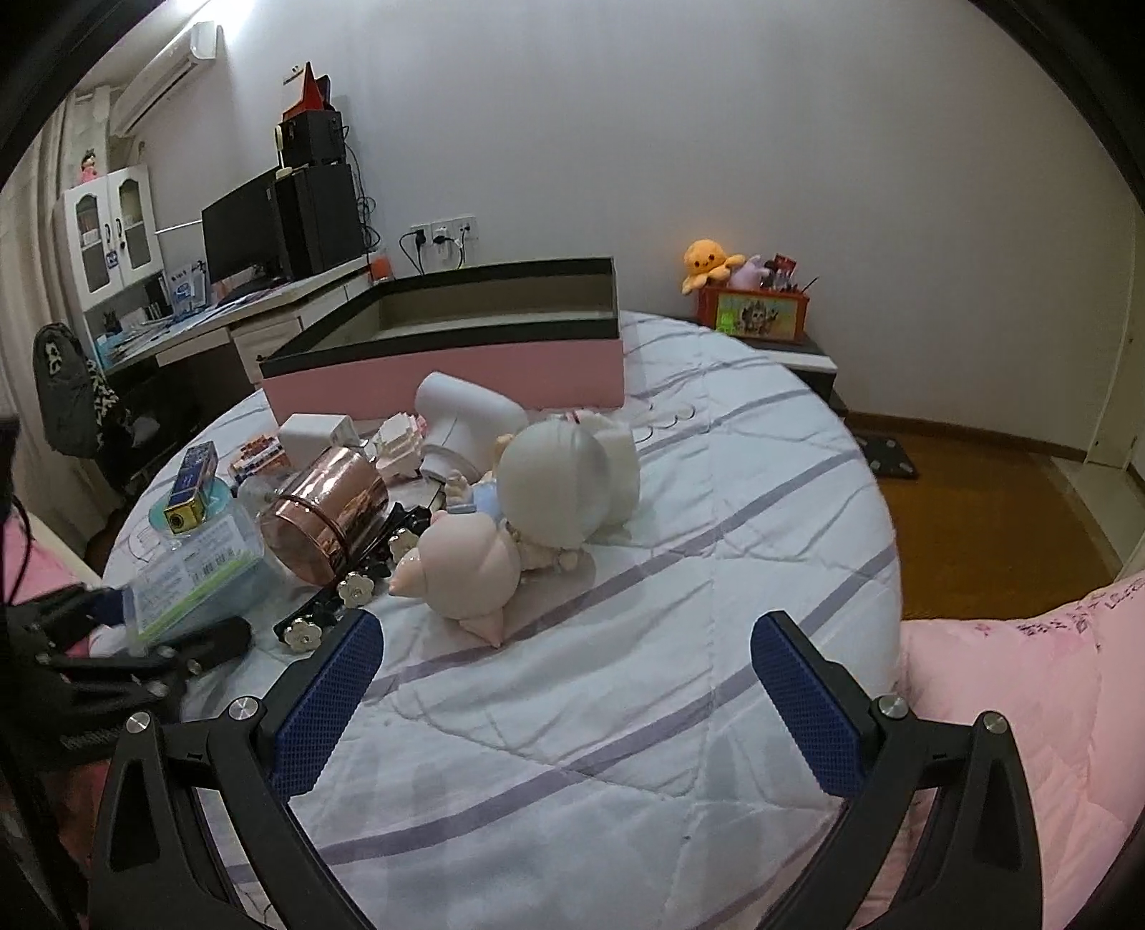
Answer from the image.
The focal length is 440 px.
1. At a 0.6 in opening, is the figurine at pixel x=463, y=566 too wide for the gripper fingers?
Yes
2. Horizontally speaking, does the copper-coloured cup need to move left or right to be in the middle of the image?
right
